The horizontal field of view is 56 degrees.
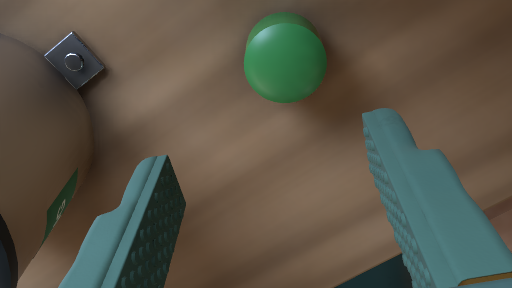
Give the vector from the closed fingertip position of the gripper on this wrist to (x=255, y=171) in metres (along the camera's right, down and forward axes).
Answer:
(-0.005, 0.011, 0.134)

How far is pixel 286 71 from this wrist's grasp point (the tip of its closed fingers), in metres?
0.085

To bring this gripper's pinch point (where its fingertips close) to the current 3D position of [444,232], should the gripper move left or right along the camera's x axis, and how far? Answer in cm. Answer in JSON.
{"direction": "right", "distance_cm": 3.1}

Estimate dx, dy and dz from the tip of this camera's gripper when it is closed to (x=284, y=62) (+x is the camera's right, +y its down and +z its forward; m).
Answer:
(0.009, -0.044, 0.073)

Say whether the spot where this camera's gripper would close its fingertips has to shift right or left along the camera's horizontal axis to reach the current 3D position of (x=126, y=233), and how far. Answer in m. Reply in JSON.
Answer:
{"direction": "left", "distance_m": 0.036}

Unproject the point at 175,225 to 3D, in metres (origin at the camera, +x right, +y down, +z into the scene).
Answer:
(-0.024, 0.025, 0.144)

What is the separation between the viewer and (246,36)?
0.819ft

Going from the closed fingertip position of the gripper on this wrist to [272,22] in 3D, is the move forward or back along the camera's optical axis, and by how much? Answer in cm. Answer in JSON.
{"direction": "forward", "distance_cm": 7.5}

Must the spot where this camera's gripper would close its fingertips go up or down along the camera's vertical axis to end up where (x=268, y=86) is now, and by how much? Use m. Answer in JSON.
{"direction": "up", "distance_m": 0.033}

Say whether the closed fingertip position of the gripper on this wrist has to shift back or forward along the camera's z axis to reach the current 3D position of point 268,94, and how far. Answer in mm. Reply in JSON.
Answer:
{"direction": "forward", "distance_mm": 83}

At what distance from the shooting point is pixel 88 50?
25.1 centimetres

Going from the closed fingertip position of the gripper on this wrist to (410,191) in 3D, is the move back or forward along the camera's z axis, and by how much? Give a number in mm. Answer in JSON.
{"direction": "back", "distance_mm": 49}

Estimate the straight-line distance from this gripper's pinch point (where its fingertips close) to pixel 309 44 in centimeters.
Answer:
8.9

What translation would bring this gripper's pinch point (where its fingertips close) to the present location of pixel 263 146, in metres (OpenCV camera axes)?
(0.000, -0.004, 0.126)

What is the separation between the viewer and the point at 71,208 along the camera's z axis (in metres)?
0.303

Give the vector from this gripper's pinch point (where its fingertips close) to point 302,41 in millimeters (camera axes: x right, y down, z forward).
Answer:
(17, -53, 69)

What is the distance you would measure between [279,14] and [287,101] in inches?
1.72

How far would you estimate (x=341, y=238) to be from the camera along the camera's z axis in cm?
30.8

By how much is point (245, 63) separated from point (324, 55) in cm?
3.8

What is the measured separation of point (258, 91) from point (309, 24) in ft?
0.136
